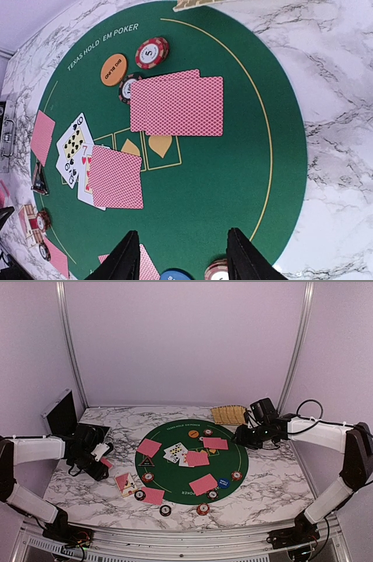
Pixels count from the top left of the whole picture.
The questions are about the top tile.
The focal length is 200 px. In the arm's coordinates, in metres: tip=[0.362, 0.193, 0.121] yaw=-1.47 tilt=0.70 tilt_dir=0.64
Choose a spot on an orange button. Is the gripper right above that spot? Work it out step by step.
Orange button: pixel (114, 69)
Where the gripper would land: (225, 202)
Gap right in the image ~ -0.146 m
Gap up in the image ~ 0.173 m
Image right, in the arm's axes = (cos(yaw), sin(yaw)) = (cos(-1.47), sin(-1.47)) = (0.101, -0.995)
Image up, in the arm's axes = (-sin(yaw), cos(yaw)) = (0.995, 0.101)
Move = gap right * image right + gap up * image up = -0.146 * (0.101, -0.995) + 0.173 * (0.995, 0.101) = (0.157, 0.163) m
Target = tip + move = (0.362, 0.193) + (0.157, 0.163) = (0.519, 0.356) m
Distance to move = sqrt(0.157**2 + 0.163**2) = 0.226 m
Lined up (within 0.02 m)? 0.226 >= 0.02, so no
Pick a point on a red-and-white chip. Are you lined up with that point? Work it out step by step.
Red-and-white chip: pixel (151, 52)
Where the gripper would land: (225, 202)
Gap right in the image ~ -0.075 m
Gap up in the image ~ 0.171 m
Image right, in the arm's axes = (cos(yaw), sin(yaw)) = (cos(-1.47), sin(-1.47)) = (0.101, -0.995)
Image up, in the arm's axes = (-sin(yaw), cos(yaw)) = (0.995, 0.101)
Move = gap right * image right + gap up * image up = -0.075 * (0.101, -0.995) + 0.171 * (0.995, 0.101) = (0.163, 0.092) m
Target = tip + move = (0.362, 0.193) + (0.163, 0.092) = (0.525, 0.285) m
Distance to move = sqrt(0.163**2 + 0.092**2) = 0.187 m
Lined up (within 0.02 m)? 0.187 >= 0.02, so no
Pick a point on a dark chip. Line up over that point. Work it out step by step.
Dark chip: pixel (127, 87)
Where the gripper would land: (225, 202)
Gap right in the image ~ -0.117 m
Gap up in the image ~ 0.137 m
Image right, in the arm's axes = (cos(yaw), sin(yaw)) = (cos(-1.47), sin(-1.47)) = (0.101, -0.995)
Image up, in the arm's axes = (-sin(yaw), cos(yaw)) = (0.995, 0.101)
Move = gap right * image right + gap up * image up = -0.117 * (0.101, -0.995) + 0.137 * (0.995, 0.101) = (0.124, 0.130) m
Target = tip + move = (0.362, 0.193) + (0.124, 0.130) = (0.486, 0.323) m
Distance to move = sqrt(0.124**2 + 0.130**2) = 0.180 m
Lined up before moving (within 0.02 m)? 0.180 >= 0.02, so no
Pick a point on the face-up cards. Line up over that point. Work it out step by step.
Face-up cards: pixel (73, 143)
Where the gripper would land: (225, 202)
Gap right in the image ~ -0.234 m
Gap up in the image ~ 0.073 m
Image right, in the arm's axes = (cos(yaw), sin(yaw)) = (cos(-1.47), sin(-1.47)) = (0.101, -0.995)
Image up, in the arm's axes = (-sin(yaw), cos(yaw)) = (0.995, 0.101)
Move = gap right * image right + gap up * image up = -0.234 * (0.101, -0.995) + 0.073 * (0.995, 0.101) = (0.049, 0.240) m
Target = tip + move = (0.362, 0.193) + (0.049, 0.240) = (0.411, 0.433) m
Distance to move = sqrt(0.049**2 + 0.240**2) = 0.245 m
Lined up before moving (within 0.02 m)? 0.245 >= 0.02, so no
